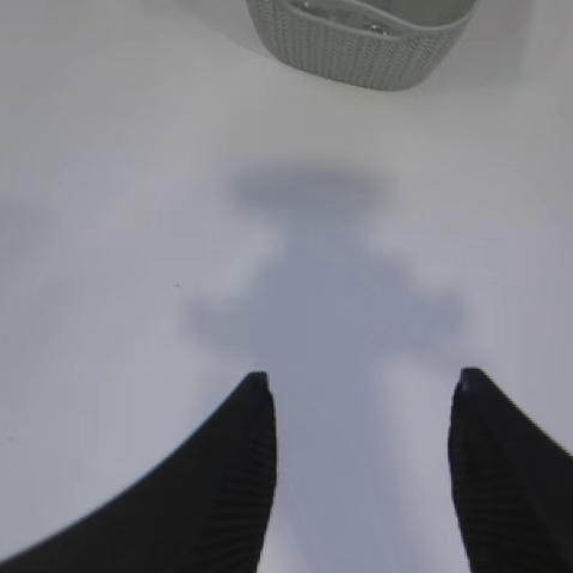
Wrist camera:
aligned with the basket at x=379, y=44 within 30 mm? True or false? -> false
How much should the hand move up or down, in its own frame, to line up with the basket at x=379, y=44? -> up: 47 mm
